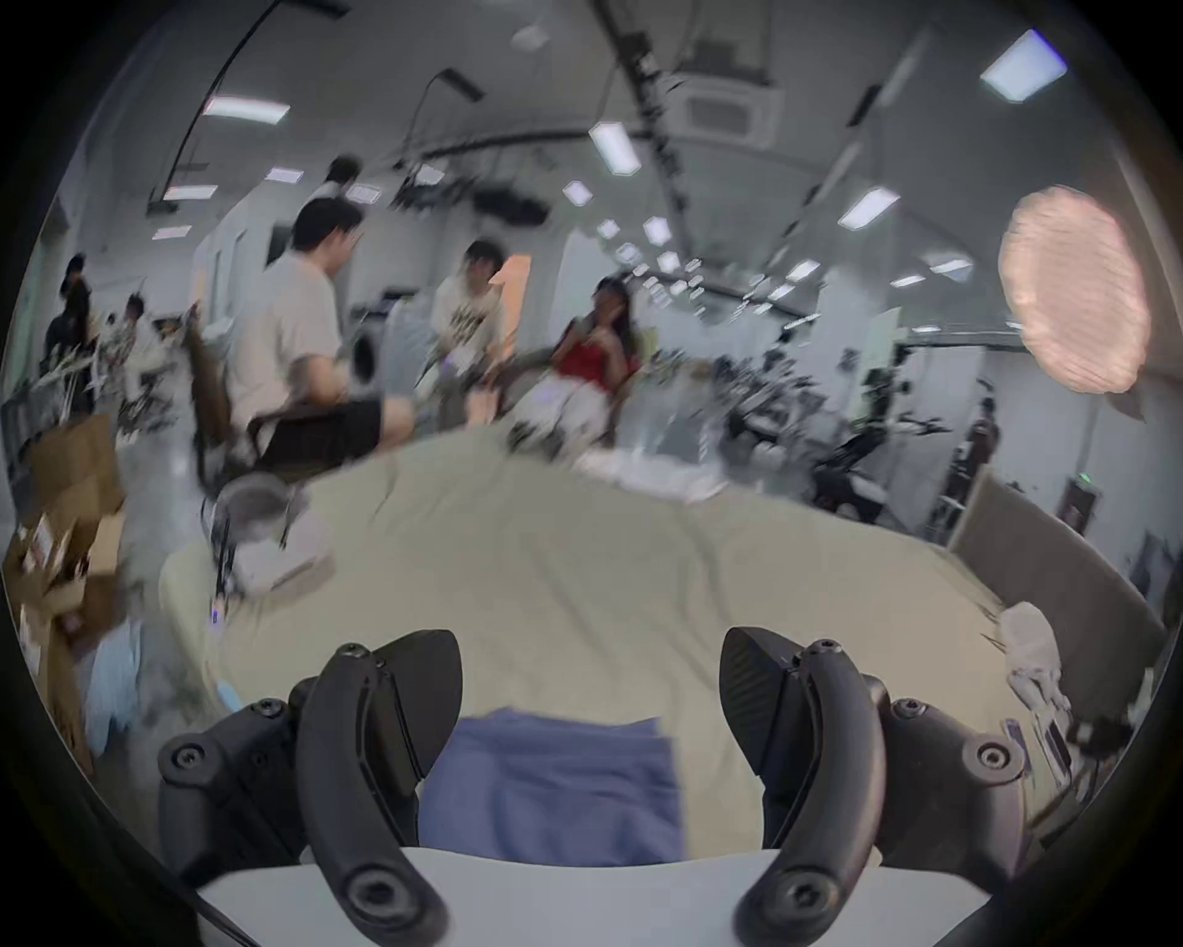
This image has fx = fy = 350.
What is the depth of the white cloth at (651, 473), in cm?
105.0
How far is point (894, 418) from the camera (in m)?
2.012
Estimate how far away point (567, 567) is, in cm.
56.1
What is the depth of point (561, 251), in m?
6.116
